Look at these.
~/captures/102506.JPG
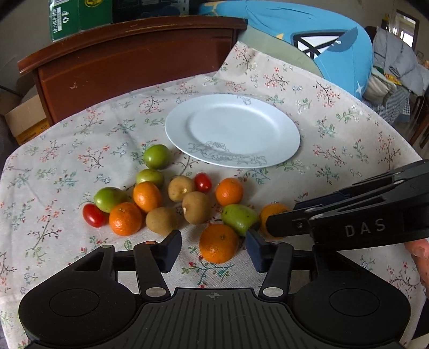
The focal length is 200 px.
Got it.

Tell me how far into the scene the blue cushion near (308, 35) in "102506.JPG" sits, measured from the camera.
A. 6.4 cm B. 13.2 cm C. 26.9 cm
C.
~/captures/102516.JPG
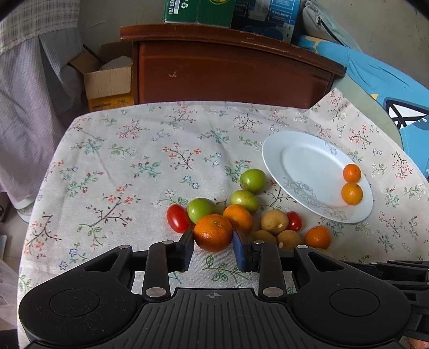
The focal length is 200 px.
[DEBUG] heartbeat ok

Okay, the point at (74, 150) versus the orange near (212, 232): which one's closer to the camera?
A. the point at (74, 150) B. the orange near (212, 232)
B.
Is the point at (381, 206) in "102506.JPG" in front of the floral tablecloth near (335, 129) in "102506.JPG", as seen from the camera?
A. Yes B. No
A.
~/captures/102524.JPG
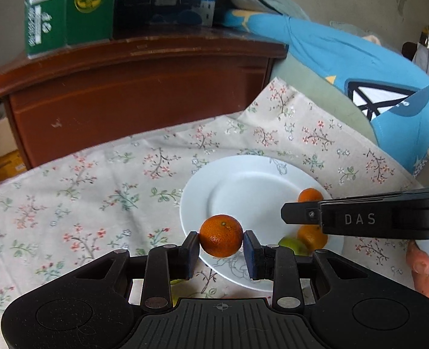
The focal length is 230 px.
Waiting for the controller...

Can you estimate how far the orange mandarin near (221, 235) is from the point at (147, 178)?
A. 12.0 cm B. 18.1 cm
B.
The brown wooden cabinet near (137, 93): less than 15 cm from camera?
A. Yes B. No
B.
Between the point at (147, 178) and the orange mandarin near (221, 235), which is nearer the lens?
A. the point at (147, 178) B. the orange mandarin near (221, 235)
B.
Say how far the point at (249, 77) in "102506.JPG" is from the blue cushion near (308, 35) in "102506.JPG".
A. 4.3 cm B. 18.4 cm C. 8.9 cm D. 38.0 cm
B.
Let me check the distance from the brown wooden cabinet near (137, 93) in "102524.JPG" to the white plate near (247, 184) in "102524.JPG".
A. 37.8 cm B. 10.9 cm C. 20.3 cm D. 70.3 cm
C.
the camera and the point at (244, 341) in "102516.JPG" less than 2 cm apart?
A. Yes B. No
B.
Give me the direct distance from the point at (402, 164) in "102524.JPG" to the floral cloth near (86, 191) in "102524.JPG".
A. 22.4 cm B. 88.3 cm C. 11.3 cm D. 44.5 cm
D.
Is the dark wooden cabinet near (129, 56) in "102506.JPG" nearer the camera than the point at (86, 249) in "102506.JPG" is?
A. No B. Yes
A.
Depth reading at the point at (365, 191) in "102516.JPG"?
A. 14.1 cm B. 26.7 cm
B.
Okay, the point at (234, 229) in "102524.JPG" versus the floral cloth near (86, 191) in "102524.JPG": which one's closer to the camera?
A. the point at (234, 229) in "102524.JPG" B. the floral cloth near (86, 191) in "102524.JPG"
A.
